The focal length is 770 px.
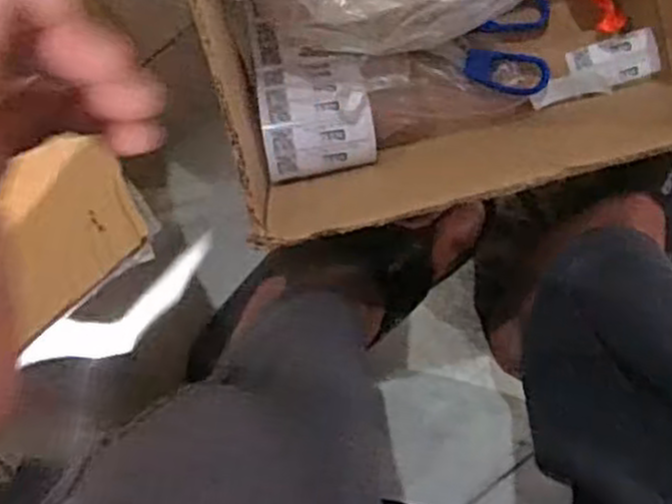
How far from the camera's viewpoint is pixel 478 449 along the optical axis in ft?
1.952

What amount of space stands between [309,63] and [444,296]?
0.196 meters

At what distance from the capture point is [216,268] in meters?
0.559

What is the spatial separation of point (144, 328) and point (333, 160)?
0.641ft

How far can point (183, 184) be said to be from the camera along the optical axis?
1.757 ft

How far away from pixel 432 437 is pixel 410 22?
32.4cm

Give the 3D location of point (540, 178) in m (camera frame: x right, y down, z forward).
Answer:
(0.101, -0.037, 0.370)

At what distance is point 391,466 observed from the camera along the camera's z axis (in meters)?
0.609

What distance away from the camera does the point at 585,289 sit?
0.395 meters

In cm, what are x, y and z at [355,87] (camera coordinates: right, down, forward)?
(1.3, -10.3, 46.3)

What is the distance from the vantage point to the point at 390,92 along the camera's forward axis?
50.2 cm

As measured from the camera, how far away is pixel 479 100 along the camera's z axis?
1.670 feet

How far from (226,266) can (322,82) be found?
0.159 metres

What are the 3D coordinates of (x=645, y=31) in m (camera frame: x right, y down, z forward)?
(0.219, -0.156, 0.507)

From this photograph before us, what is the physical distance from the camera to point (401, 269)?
498 mm

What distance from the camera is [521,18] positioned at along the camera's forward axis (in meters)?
0.503

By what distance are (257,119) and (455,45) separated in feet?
0.491

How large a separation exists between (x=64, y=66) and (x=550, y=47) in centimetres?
41.2
